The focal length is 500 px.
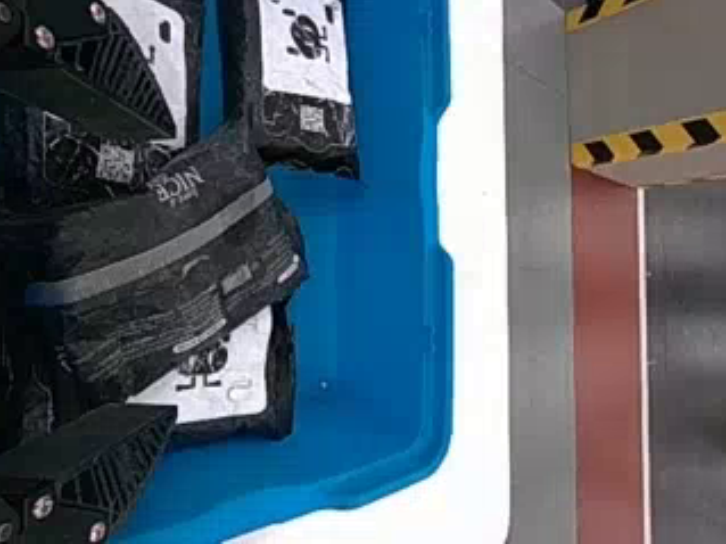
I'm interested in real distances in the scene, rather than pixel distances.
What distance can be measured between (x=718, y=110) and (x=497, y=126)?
74.12 inches

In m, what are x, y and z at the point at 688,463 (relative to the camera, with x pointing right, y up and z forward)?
(2.275, -1.338, 3.482)

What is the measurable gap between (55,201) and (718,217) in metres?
5.057

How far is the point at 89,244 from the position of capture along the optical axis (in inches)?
6.28

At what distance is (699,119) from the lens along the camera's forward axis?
188.2cm

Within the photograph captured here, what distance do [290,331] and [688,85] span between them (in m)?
2.234

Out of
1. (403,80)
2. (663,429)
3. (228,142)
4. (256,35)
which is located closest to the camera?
(228,142)

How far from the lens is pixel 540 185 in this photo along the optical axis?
2093 millimetres

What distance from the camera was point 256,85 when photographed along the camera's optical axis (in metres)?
0.244

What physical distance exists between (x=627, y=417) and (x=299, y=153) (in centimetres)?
299.8

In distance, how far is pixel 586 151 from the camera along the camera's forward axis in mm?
2224

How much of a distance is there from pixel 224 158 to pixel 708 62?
227.7 cm

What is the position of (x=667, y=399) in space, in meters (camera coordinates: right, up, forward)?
(1.961, -0.820, 3.201)

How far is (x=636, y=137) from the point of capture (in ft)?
6.764

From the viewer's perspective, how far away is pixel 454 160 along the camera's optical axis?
0.412 meters

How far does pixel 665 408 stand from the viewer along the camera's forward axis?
3175 millimetres

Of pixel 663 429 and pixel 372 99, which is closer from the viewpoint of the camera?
pixel 372 99

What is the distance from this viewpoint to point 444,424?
0.273 m

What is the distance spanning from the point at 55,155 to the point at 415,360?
0.645ft

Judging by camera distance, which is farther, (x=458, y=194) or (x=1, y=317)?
(x=458, y=194)

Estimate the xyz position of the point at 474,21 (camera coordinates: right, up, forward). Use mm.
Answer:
(99, 224, 440)

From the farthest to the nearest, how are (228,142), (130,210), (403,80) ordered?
(403,80) > (228,142) > (130,210)

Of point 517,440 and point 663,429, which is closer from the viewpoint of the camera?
point 517,440
